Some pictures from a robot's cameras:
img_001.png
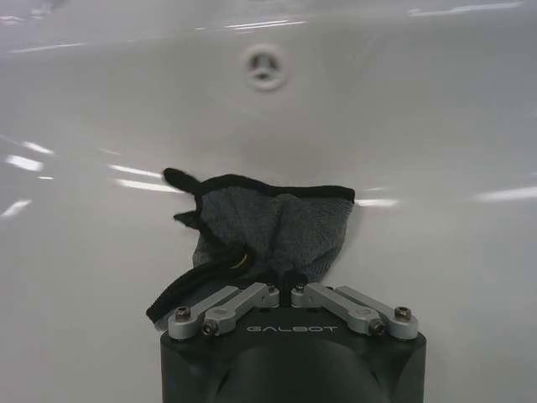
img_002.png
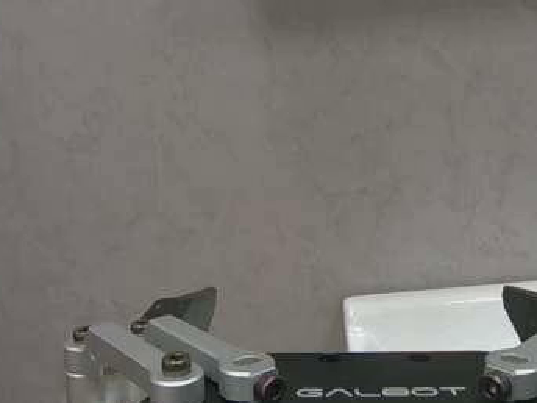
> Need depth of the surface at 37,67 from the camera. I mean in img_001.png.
The distance from the camera to the surface at 37,67 is 23.6 centimeters.
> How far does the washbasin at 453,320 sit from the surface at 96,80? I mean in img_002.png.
As the crow flies, the surface at 96,80 to the washbasin at 453,320 is 37.0 centimeters.
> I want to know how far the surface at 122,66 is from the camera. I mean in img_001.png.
Along the camera's viewing axis, the surface at 122,66 is 22.5 centimeters out.
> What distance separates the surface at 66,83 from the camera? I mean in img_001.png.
The distance between the lens and the surface at 66,83 is 23.9 centimeters.
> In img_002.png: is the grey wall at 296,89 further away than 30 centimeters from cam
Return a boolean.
True
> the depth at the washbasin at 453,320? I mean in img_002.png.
Looking through the camera, the washbasin at 453,320 is about 54.0 centimeters away.
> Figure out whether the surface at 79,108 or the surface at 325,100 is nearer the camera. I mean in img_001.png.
Comparing how far the surface at 325,100 and the surface at 79,108 are from the camera, the nearer is the surface at 325,100.
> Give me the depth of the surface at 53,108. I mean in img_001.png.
The surface at 53,108 is at a depth of 25.1 centimeters.
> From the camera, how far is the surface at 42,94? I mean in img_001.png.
In camera coordinates, the surface at 42,94 has a depth of 24.6 centimeters.
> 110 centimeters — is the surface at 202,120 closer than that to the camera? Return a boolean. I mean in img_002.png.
True
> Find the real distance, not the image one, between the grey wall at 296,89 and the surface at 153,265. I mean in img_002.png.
From the grey wall at 296,89 to the surface at 153,265 it is 20.5 centimeters.
